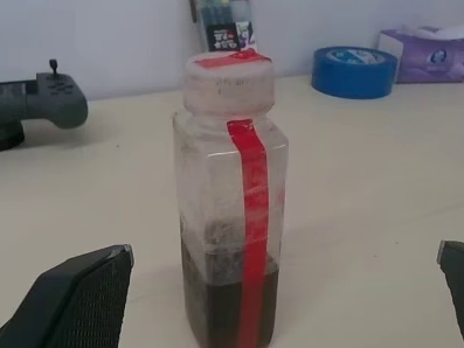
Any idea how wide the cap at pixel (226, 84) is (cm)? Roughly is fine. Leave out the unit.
4
